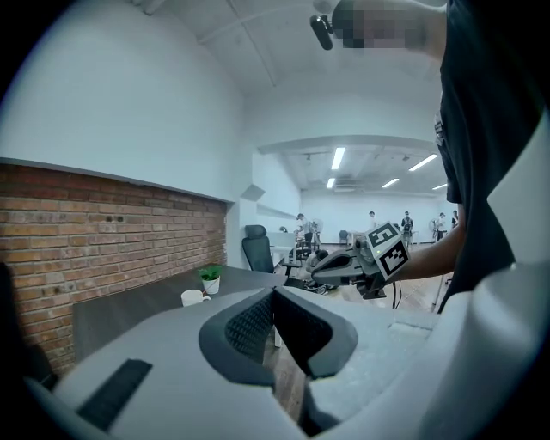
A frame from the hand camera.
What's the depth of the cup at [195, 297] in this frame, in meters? 0.492 m
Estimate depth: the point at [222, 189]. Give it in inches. 47.4 in
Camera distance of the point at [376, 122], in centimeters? 99.9 cm
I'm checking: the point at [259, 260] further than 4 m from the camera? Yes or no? no
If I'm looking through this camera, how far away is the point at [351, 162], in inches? 134.7 in
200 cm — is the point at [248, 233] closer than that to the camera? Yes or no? yes
